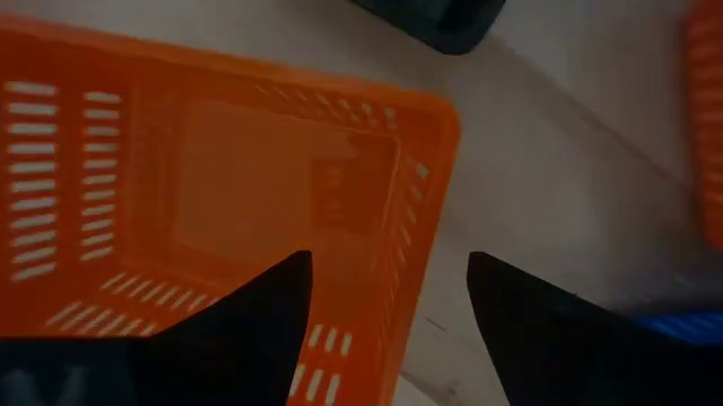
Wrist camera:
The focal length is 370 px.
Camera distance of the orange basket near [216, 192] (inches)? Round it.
7 inches
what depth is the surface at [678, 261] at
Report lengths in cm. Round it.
15 centimetres
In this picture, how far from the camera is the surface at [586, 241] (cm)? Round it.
15 centimetres
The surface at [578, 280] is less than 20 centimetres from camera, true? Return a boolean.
true
